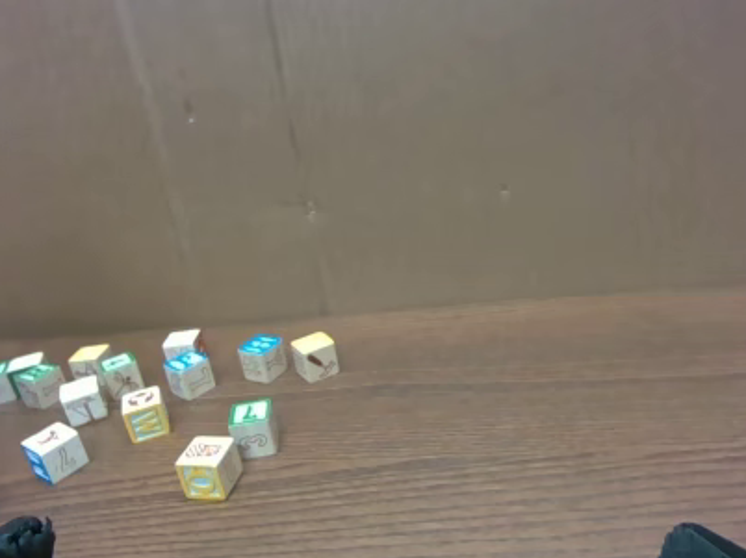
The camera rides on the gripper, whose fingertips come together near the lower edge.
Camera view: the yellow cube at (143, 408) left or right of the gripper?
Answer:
Going by the photo, left.
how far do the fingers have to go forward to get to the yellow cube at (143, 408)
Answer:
Something like 33.0 centimetres.
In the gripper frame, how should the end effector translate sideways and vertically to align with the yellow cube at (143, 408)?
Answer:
Move the gripper 18.0 centimetres left and 17.9 centimetres down.
